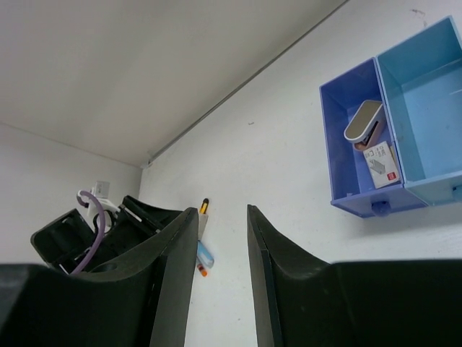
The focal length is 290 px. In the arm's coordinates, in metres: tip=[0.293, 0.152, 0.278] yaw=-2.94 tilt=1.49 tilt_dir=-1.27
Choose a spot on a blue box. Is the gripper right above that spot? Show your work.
Blue box: pixel (421, 70)
Spot straight below the gripper: (414, 281)
Offset right in the image: about 0.092 m
Offset up in the image: about 0.223 m
Image right, in the arm's axes = (cos(yaw), sin(yaw)) = (cos(-2.94), sin(-2.94)) = (-0.980, -0.200)
Image up, in the arm's axes = (-sin(yaw), cos(yaw)) = (0.200, -0.980)
Move = offset right * image right + offset up * image up = 0.092 * (-0.980, -0.200) + 0.223 * (0.200, -0.980) = (-0.046, -0.237) m
New position = tip + move = (0.293, 0.152) + (-0.046, -0.237) = (0.247, -0.085) m
Distance to move = sqrt((-0.046)^2 + (-0.237)^2) = 0.241 m
Lined up (within 0.02 m)? 0.241 >= 0.02, so no
